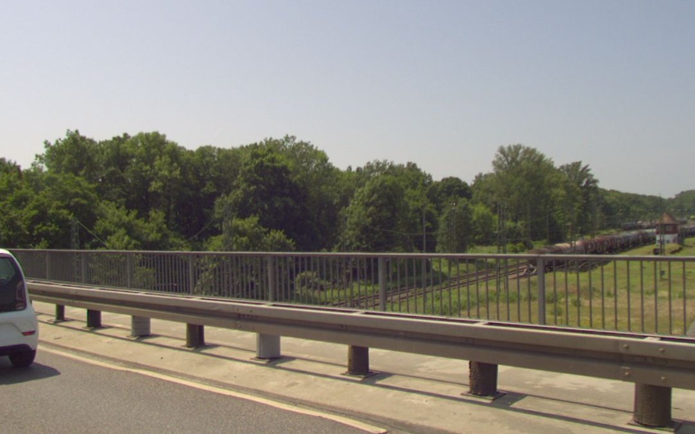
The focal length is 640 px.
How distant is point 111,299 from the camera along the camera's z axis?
8.72m

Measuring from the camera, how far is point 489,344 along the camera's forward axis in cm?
5091

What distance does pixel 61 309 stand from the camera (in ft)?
20.9

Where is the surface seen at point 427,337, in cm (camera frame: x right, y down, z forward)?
(654, 989, 5458)

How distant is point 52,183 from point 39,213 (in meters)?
7.64

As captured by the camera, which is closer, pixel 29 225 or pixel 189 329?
pixel 189 329

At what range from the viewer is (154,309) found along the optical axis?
26.9ft

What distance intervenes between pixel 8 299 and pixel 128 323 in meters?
4.49

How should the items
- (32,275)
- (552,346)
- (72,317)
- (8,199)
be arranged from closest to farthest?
1. (72,317)
2. (32,275)
3. (552,346)
4. (8,199)

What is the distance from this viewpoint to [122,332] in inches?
369

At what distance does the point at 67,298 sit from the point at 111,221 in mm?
73284

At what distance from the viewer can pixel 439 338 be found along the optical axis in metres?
54.2

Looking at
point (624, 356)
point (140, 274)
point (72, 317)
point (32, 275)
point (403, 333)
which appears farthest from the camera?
point (403, 333)

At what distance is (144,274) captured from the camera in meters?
13.5

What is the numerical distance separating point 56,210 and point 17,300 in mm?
71372

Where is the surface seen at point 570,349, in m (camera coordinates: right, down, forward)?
(15.95, 9.37, 48.15)

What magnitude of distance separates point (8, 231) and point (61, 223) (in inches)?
218

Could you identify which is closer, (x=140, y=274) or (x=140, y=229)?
(x=140, y=274)

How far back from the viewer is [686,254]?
7147mm

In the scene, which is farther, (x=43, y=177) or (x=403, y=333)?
(x=43, y=177)

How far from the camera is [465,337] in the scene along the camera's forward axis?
54172 mm

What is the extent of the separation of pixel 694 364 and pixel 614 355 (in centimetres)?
479

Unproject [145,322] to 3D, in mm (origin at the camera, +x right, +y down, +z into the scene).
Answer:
(-2889, 1462, 8828)
